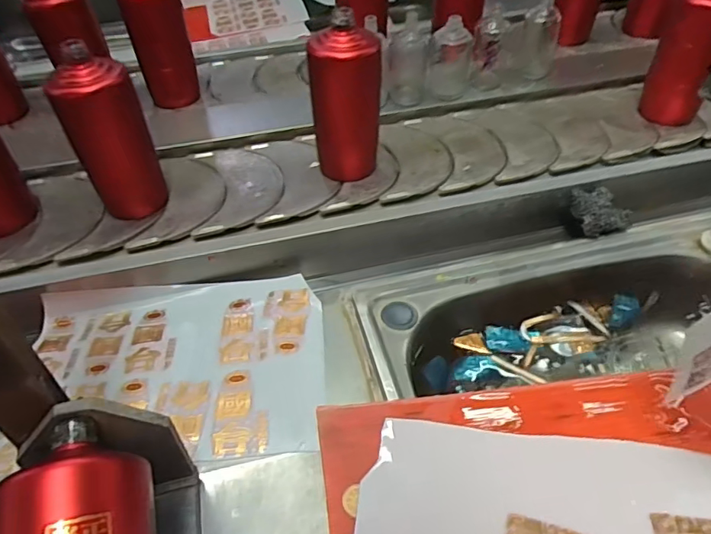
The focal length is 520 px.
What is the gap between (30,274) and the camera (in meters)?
0.566

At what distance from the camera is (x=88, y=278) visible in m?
0.575

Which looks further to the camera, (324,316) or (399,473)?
(324,316)

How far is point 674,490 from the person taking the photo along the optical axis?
0.405 m

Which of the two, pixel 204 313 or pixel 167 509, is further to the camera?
pixel 204 313

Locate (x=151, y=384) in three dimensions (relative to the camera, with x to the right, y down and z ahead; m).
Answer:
(-0.193, 0.111, 0.489)

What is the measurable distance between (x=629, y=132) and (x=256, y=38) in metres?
0.689

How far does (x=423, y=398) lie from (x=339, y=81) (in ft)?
1.171

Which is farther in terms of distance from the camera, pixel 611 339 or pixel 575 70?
pixel 575 70

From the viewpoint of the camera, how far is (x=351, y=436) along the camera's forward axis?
0.432 meters

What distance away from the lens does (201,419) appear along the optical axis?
46.3 cm

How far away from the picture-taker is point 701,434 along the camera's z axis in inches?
17.10

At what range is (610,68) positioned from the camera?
863mm

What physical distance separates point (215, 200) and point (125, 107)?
0.145 meters

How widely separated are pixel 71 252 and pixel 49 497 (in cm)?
36.7

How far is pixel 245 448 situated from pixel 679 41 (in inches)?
28.57

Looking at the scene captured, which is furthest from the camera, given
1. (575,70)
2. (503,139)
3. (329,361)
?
(575,70)

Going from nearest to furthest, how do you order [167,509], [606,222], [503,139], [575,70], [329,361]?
[167,509]
[329,361]
[606,222]
[503,139]
[575,70]

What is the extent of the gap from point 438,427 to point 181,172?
470 millimetres

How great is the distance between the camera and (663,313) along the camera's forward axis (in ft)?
2.013

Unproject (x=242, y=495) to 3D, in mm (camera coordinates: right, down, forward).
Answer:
(-90, 181, 411)

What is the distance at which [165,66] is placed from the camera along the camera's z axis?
0.770 meters

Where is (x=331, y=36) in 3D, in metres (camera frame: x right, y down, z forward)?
(-0.026, -0.254, 0.569)
